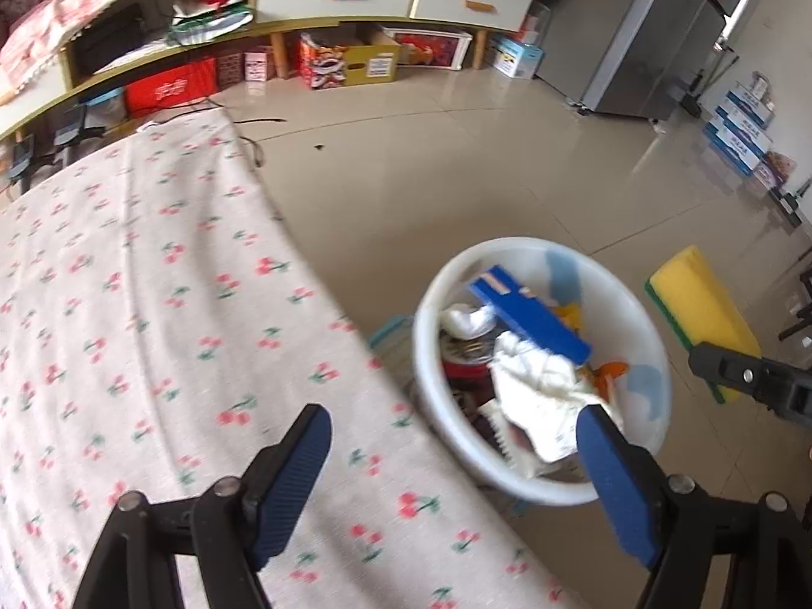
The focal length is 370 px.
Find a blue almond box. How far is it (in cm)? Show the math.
Pixel: (532, 314)
Opposite edges: (482, 276), (580, 364)
Span in pixels = sqrt((580 - 482)^2 + (364 - 276)^2) = 132 px
True span ≈ 6.3 cm
Distance = focal length * true span / span in pixels = 370 * 6.3 / 132 = 17.7 cm
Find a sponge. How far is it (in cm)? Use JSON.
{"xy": [704, 311], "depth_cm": 16.0}
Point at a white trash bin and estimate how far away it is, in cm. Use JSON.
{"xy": [653, 356], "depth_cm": 25.1}
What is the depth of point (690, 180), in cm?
131.6
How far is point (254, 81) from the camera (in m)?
0.852
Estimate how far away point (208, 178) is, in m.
0.217
